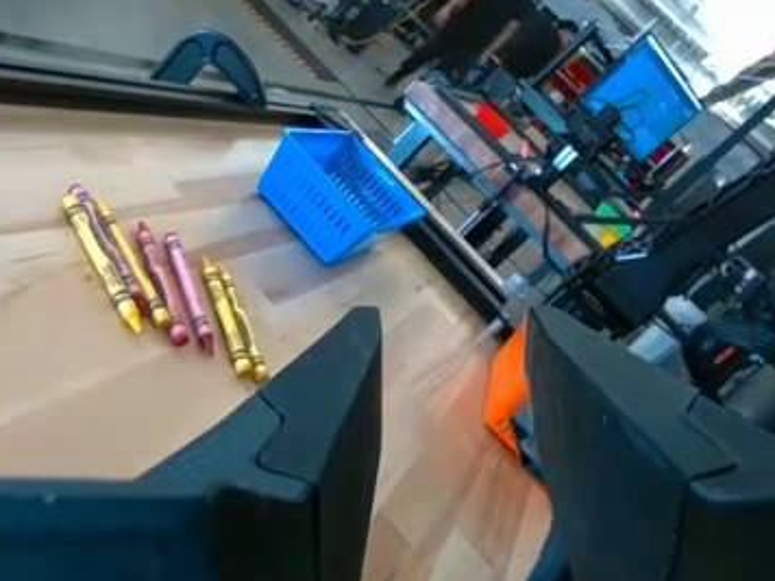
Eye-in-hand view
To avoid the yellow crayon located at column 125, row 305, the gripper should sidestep right.
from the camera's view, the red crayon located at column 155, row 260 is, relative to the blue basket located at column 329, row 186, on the left.
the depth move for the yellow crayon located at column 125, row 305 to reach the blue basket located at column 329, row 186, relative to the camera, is farther
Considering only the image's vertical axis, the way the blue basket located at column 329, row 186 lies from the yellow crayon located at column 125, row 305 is up.
